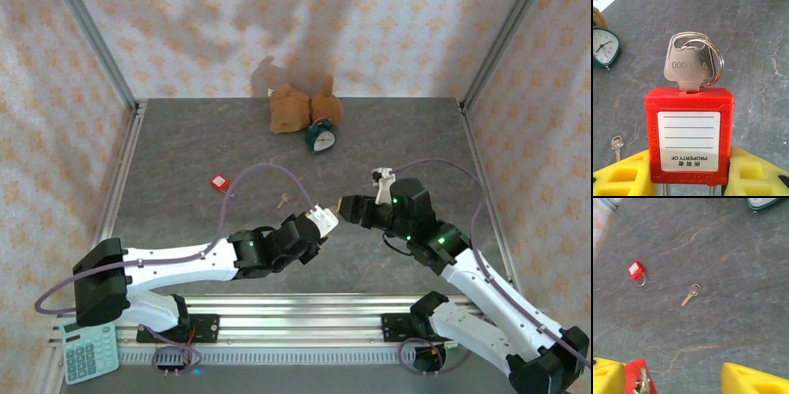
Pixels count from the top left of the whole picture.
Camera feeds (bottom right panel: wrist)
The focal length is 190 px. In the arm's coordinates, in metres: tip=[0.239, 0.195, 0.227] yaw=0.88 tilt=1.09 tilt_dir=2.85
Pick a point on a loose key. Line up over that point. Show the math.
Loose key: pixel (691, 293)
Going straight down, the gripper lands at: (769, 390)
Gap right in the picture ~ -0.104 m
Gap up in the picture ~ 0.180 m
Picture right, in the arm's axes = (cos(yaw), sin(yaw)) = (cos(0.88), sin(0.88)) = (0.637, 0.771)
Picture up, in the arm's axes = (-sin(yaw), cos(yaw)) = (-0.771, 0.637)
Move = gap right * picture right + gap up * picture up = -0.104 * (0.637, 0.771) + 0.180 * (-0.771, 0.637) = (-0.205, 0.034) m
Goal = tip + move = (0.239, 0.195) + (-0.205, 0.034) = (0.034, 0.229) m
Length of the move = sqrt((-0.205)**2 + 0.034**2) = 0.208 m
Already lined up (within 0.02 m)? 0.208 >= 0.02, so no
